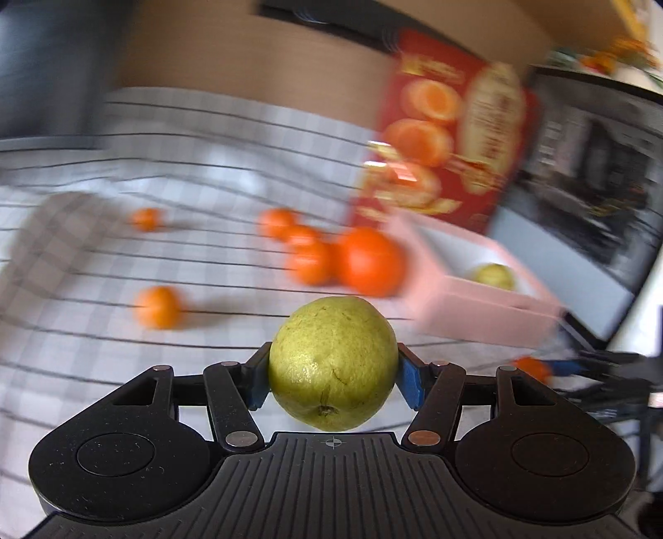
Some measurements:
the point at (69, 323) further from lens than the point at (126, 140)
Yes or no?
no
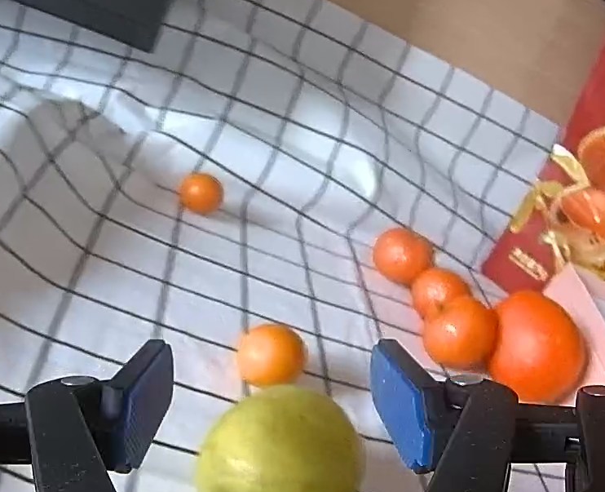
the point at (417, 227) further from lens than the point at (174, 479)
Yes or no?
yes
